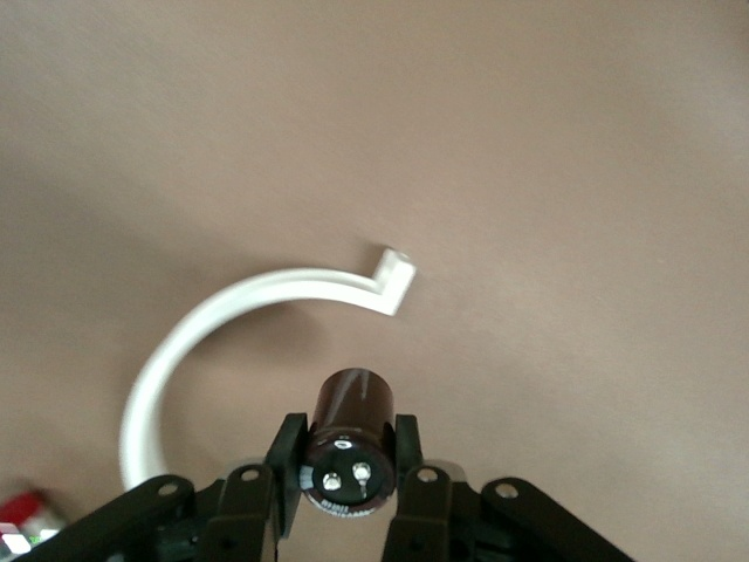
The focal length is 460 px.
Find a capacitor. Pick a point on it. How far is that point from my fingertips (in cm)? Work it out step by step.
Where the fingertips would meet: pixel (349, 457), depth ~ 16.4 cm
Capacitor: pixel (346, 474), depth ~ 13.0 cm
Ahead = object depth - fingertip depth = 13.0 - 16.4 = -3.4 cm
Right of the fingertips ~ 0.1 cm
Down from the fingertips ~ -0.8 cm
Distance = sqrt(ahead**2 + right**2 + down**2) = sqrt((-3.4)**2 + 0.1**2 + (-0.8)**2) = 3.5 cm
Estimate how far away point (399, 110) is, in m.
0.209
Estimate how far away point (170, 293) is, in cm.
20.3
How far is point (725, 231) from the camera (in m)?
0.261
